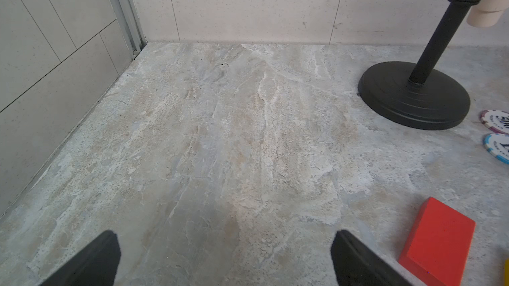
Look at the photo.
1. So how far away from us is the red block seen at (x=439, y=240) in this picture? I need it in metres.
around 0.160 m
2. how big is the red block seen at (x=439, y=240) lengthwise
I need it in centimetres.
around 5.8 cm
